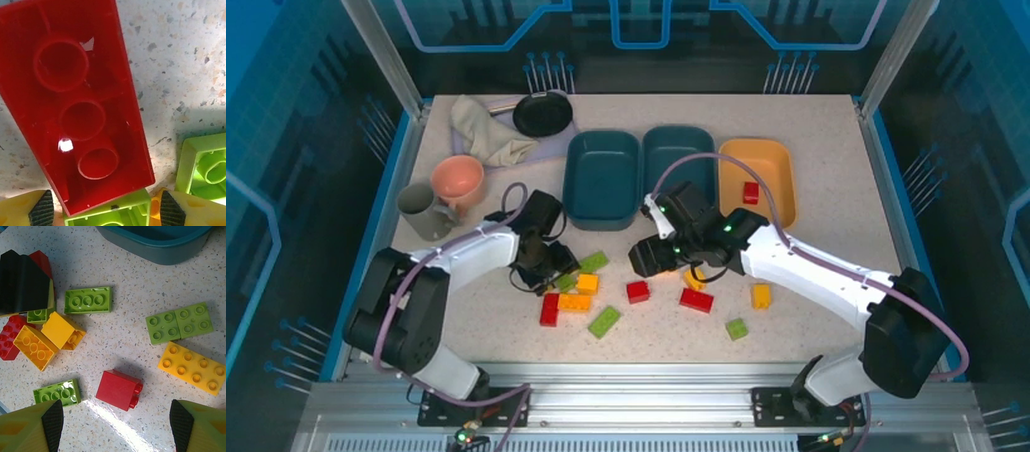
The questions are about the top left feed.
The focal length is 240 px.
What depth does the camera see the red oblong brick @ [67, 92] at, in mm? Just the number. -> 58
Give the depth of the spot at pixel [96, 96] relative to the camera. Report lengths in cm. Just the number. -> 6.3
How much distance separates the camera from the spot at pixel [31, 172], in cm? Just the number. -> 9.3
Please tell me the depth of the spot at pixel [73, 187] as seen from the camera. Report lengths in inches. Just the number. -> 3.0
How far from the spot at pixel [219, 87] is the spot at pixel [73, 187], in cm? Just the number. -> 7.1
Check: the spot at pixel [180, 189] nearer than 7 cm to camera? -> no
